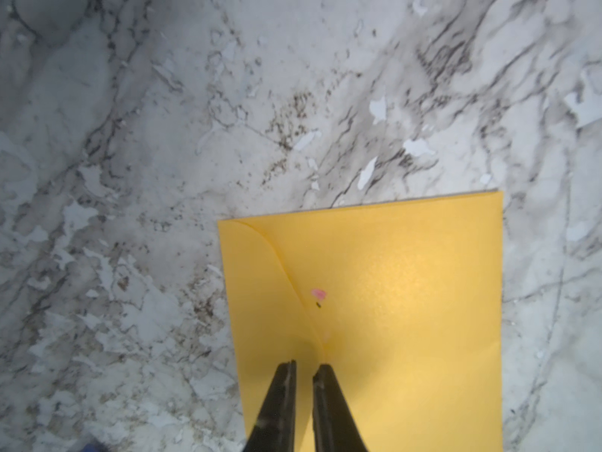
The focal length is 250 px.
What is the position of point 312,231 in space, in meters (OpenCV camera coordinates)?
(0.004, 0.002, 0.095)

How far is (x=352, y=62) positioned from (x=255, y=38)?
0.115 feet

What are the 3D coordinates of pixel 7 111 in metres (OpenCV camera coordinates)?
(-0.108, -0.039, 0.094)

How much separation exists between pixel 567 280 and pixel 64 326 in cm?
20.3

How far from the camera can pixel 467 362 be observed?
0.331ft

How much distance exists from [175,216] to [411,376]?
0.363 feet

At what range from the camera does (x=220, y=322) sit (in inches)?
4.02

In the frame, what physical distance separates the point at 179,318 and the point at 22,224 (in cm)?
7.0

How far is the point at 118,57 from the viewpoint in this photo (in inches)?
3.60

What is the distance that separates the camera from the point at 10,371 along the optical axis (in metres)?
0.106

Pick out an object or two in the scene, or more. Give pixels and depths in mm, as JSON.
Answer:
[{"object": "yellow envelope", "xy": [386, 313], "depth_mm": 98}]

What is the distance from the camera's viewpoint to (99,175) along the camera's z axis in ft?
0.316

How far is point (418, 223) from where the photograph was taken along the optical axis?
0.312 ft

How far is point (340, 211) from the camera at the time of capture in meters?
0.095

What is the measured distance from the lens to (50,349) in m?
0.104
